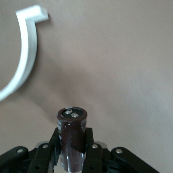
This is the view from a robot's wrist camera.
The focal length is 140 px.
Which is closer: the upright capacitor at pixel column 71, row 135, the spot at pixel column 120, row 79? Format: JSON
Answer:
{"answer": "upright capacitor at pixel column 71, row 135"}
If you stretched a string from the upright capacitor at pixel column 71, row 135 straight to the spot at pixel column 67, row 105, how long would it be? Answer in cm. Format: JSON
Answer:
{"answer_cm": 6.5}
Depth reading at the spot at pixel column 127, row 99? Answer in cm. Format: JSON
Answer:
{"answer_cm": 18.8}
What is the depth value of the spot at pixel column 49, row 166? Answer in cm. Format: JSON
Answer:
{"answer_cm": 8.8}
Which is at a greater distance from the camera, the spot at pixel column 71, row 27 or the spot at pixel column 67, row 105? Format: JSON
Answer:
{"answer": "spot at pixel column 67, row 105"}
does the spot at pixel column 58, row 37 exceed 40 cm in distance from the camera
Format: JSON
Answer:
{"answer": false}
